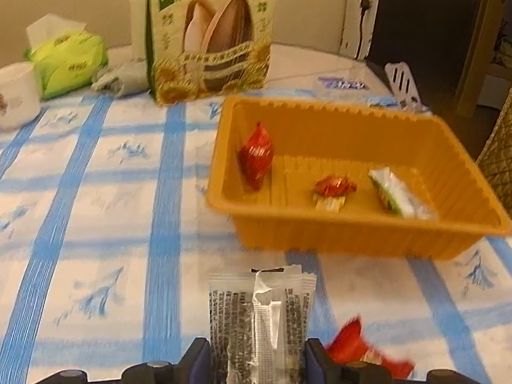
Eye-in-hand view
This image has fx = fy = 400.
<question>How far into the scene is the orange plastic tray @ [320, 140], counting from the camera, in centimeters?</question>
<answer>45.8 centimeters</answer>
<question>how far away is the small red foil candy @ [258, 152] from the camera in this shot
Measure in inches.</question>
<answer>15.5 inches</answer>
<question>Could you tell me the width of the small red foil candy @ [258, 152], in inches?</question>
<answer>1.4 inches</answer>
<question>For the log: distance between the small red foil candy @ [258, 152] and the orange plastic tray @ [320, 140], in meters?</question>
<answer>0.103 meters</answer>
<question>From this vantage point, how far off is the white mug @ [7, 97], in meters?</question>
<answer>0.460 meters</answer>
